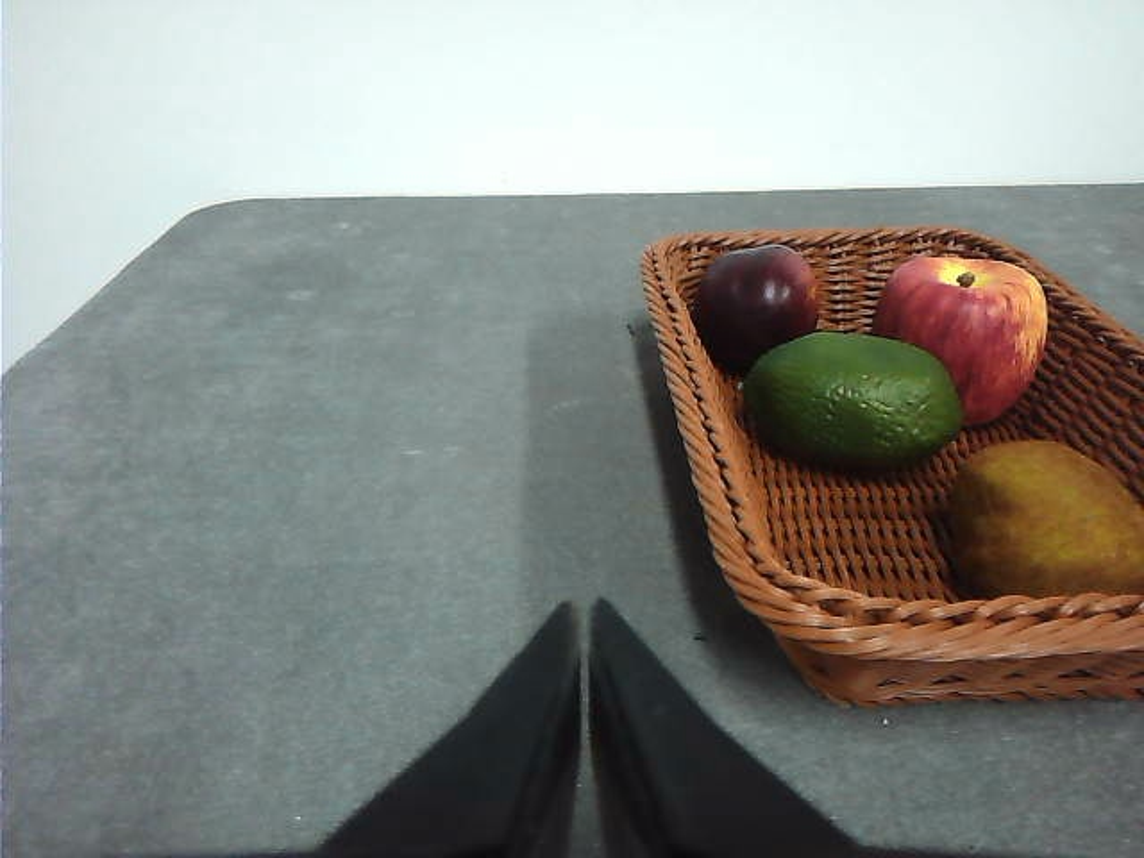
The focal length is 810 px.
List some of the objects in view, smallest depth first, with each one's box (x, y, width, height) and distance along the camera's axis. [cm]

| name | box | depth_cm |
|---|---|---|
| brown pear | [949, 442, 195, 155] | 25.2 |
| brown wicker basket | [642, 227, 502, 477] | 28.7 |
| green avocado | [744, 331, 218, 139] | 31.3 |
| red apple | [872, 257, 175, 167] | 33.2 |
| red apple | [695, 245, 124, 129] | 37.9 |

